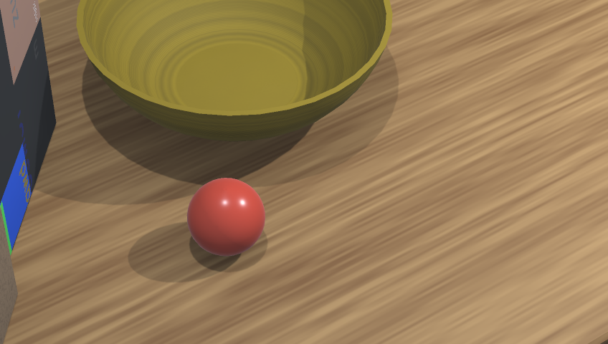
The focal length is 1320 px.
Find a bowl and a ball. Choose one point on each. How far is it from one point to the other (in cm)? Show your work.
Bowl: pixel (234, 59), depth ≈ 67.6 cm
Ball: pixel (226, 216), depth ≈ 56.0 cm
Offset in the image plane ≈ 7.7 cm
Depth offset = 67.6 - 56.0 = 11.6 cm
Total distance = sqrt(offset in the image plane^2 + depth offset^2) = sqrt(7.7^2 + 11.6^2) = 13.9 cm
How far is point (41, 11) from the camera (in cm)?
70.9
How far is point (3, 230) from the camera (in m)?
0.53
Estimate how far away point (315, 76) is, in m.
0.67
